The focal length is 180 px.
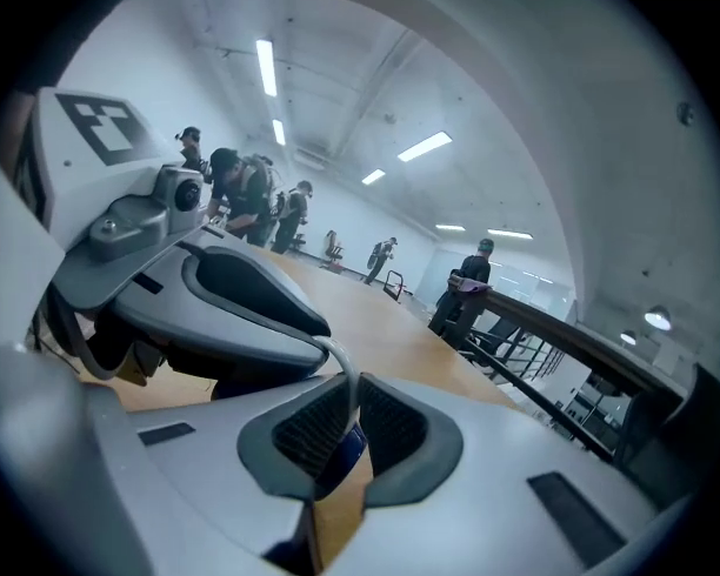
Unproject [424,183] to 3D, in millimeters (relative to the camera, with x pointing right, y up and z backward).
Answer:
(1716, 2780, -4215)

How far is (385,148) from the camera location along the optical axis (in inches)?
137.85

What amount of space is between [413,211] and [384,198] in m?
1.07

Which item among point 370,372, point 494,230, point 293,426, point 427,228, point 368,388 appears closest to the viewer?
point 293,426

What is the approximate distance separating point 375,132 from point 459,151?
1.76 metres

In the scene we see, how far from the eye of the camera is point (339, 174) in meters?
5.11

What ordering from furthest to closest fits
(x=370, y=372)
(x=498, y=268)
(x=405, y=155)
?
(x=498, y=268) → (x=405, y=155) → (x=370, y=372)

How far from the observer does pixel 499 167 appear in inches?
96.67

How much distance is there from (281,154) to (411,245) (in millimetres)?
5221

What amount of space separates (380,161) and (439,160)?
1.59 metres

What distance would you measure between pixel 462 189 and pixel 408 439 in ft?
16.49

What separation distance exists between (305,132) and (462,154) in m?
3.98

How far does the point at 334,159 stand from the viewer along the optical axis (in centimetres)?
469.4

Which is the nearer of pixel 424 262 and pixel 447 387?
pixel 447 387

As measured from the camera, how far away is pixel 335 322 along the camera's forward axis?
1.429 ft

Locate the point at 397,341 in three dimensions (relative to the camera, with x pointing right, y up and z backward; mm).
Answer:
(103, -148, -475)

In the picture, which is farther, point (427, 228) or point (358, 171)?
point (427, 228)

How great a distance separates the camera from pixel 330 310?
19.36 inches

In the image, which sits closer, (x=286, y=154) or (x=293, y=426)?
(x=293, y=426)

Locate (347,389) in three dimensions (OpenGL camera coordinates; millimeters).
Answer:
(-7, -62, -99)

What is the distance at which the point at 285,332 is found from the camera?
0.276 ft

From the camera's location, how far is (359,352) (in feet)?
1.15

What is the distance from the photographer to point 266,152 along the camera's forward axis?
4.56 m
